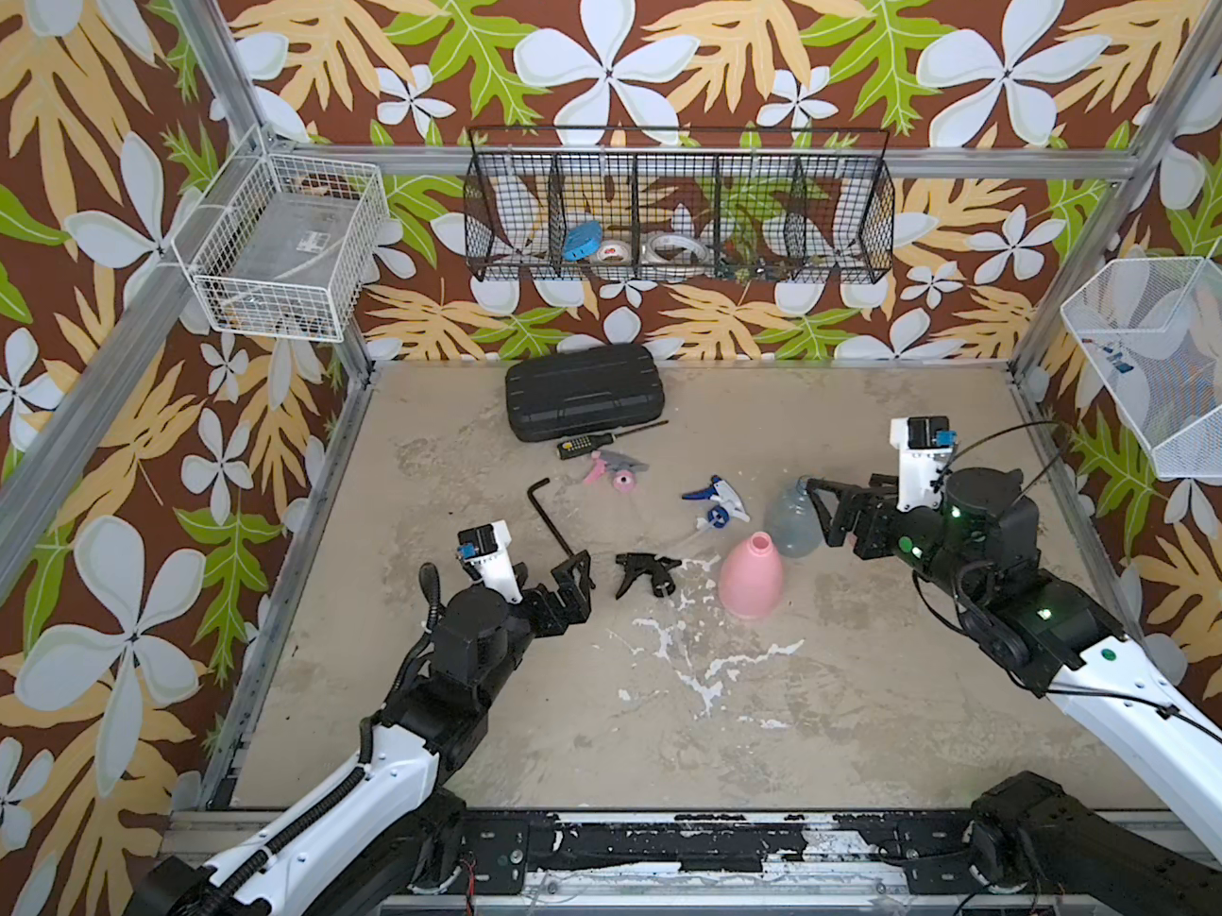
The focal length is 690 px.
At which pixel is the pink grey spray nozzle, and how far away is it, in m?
(623, 469), 1.069 m
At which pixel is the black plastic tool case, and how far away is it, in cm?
(593, 389), 111.4 cm
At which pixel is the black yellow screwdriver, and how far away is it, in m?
(583, 445), 1.097 m
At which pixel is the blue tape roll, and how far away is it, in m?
(579, 239), 0.989 m
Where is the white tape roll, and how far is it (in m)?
(677, 246), 1.005 m
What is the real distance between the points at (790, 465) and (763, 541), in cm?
27.0
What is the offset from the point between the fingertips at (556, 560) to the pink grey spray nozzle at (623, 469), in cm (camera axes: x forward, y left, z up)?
22.5, -7.1, 9.9
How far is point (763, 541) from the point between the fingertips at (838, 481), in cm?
14.1
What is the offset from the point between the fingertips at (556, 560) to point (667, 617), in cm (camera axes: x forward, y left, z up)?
7.8, -13.6, -9.0
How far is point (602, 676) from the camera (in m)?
0.904
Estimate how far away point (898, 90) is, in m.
0.895
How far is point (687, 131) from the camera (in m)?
0.938
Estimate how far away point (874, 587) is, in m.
0.965
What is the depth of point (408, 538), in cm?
101.6
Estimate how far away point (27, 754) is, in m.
0.595
